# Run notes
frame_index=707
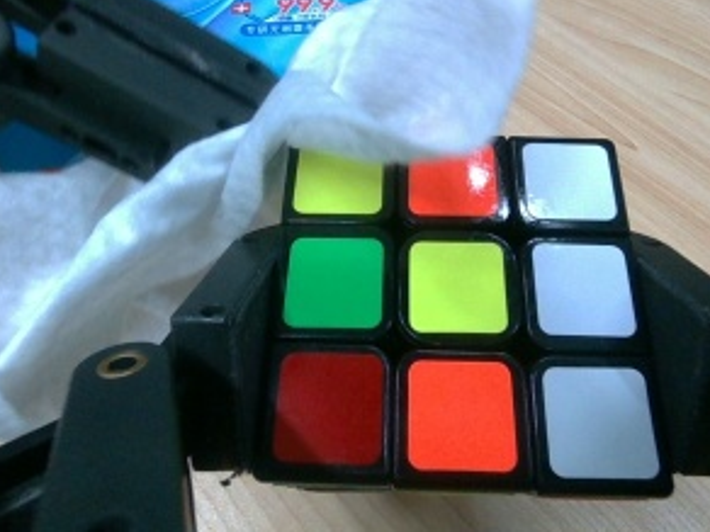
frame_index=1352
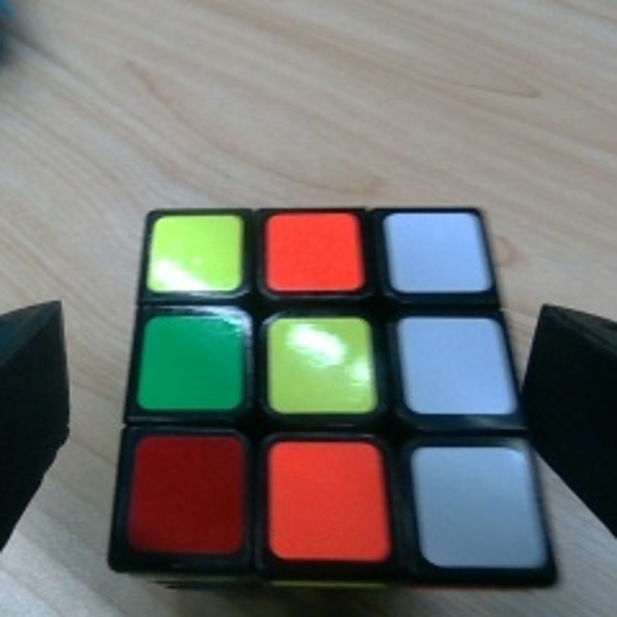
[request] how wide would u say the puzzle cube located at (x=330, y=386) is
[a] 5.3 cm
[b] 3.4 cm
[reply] a
